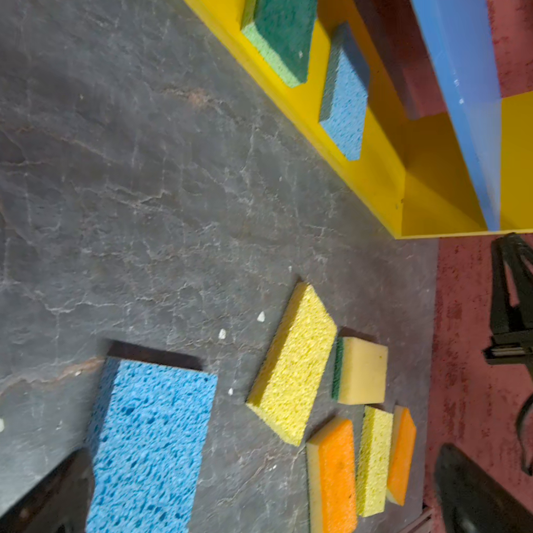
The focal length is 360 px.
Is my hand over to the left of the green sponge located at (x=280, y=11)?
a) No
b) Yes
b)
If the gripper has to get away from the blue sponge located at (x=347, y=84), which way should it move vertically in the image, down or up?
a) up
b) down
b)
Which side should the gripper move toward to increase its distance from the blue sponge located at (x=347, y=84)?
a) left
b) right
a)
